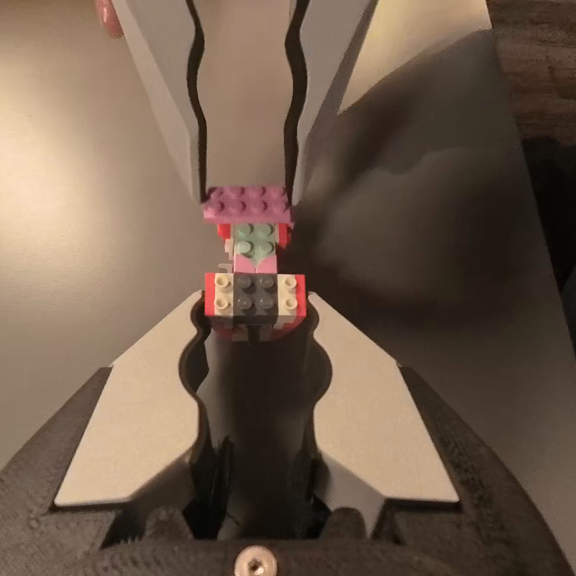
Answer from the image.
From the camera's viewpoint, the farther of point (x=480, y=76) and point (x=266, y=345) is point (x=480, y=76).
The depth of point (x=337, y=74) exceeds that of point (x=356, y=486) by 5.6cm.
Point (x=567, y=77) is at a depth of 138.9cm.
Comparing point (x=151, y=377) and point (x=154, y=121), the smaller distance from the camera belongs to point (x=151, y=377).
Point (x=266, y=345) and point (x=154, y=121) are 14.2cm apart.
